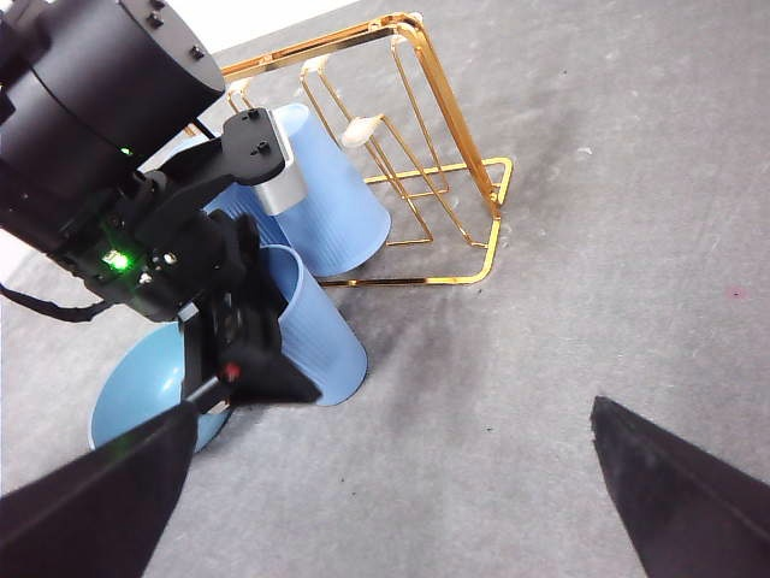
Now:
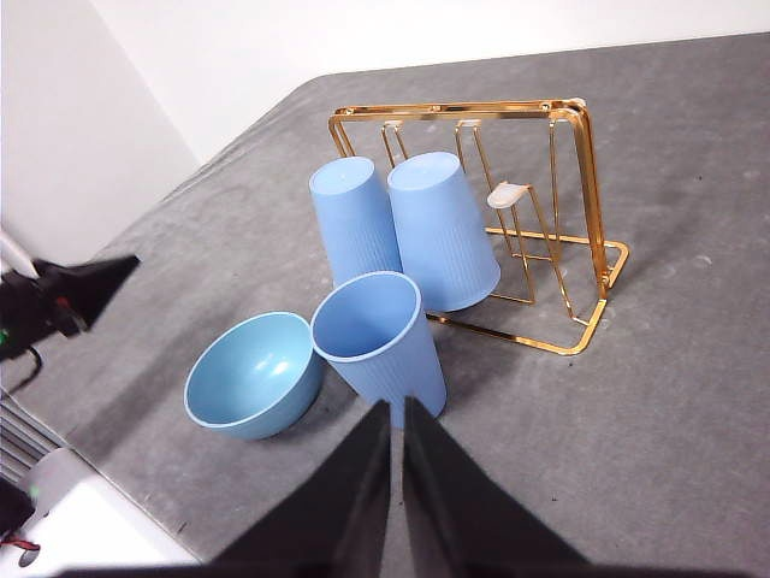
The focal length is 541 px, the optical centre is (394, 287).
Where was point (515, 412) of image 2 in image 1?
[436, 354]
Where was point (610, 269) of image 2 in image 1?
[497, 185]
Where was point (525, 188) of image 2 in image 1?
[378, 119]
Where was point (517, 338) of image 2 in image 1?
[424, 280]
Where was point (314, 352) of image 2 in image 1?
hidden
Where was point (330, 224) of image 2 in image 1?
hidden
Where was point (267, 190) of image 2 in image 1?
hidden
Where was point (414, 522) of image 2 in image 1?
on the gripper
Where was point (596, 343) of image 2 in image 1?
[499, 263]
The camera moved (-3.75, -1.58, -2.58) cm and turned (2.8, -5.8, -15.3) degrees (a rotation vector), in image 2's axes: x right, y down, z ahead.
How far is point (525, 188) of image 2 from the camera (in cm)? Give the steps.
In image 1: (378, 119)
Lens distortion: small
Corrected for the turn = (378, 119) rotated by (-2.8, 5.8, 15.3) degrees = (473, 155)
Parallax in x = 473 − 525 = -52 px
Pixels from centre = 473 − 394 = 79 px
Depth = (focal length × move right − pixels from centre × move ahead) / parallax = (541 × (-3.75) − 79 × (-2.58)) / (-52) = (-2028.75 − (-203.82)) / (-52) = -1824.93 / (-52) = 35.1 cm
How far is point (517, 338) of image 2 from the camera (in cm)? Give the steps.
In image 1: (424, 280)
Lens distortion: small
Corrected for the turn = (424, 280) rotated by (-2.8, 5.8, 15.3) degrees = (476, 322)
Parallax in x = 476 − 517 = -41 px
Pixels from centre = 476 − 394 = 82 px
Depth = (focal length × move right − pixels from centre × move ahead) / parallax = (541 × (-3.75) − 82 × (-2.58)) / (-41) = (-2028.75 − (-211.56)) / (-41) = -1817.19 / (-41) = 44.3 cm
